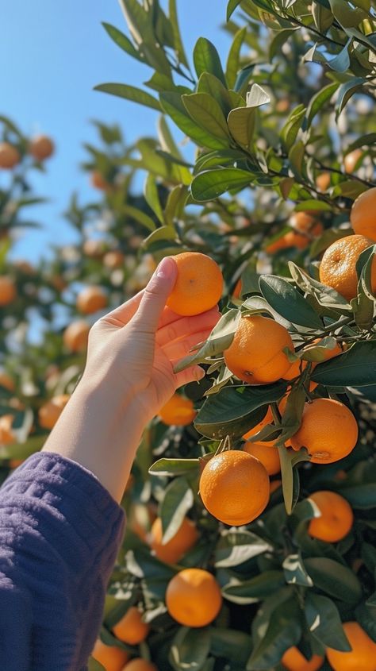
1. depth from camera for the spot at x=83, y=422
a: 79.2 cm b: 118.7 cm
a
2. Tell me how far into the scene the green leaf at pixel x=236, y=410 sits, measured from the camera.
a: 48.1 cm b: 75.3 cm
b
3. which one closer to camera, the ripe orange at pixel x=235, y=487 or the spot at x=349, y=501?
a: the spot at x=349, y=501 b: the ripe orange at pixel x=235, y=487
b
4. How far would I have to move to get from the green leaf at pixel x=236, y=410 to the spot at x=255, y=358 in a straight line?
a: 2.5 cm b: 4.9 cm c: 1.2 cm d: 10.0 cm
b
